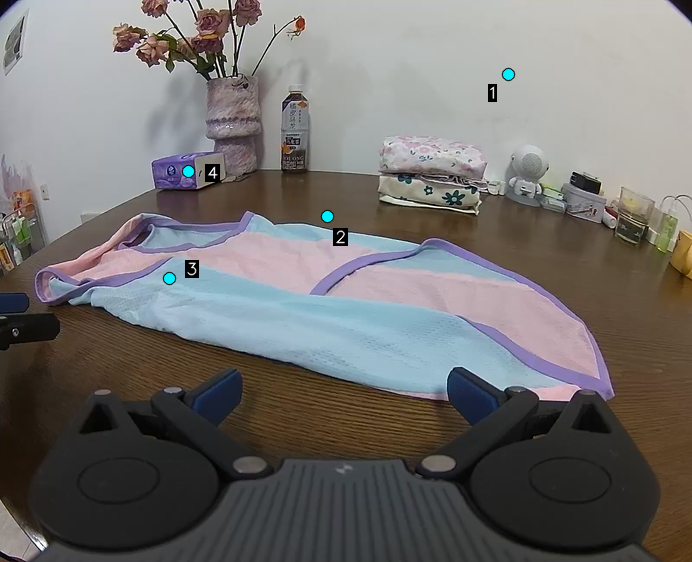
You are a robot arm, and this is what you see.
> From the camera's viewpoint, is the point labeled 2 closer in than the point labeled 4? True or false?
true
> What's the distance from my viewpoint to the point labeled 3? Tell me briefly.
Approximately 25.4 cm.
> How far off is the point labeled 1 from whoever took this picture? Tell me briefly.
Estimated at 53.1 cm.
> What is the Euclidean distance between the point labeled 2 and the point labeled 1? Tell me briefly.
Best guess: 55.1 cm.
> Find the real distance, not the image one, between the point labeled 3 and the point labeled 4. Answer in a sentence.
The distance is about 40.6 cm.
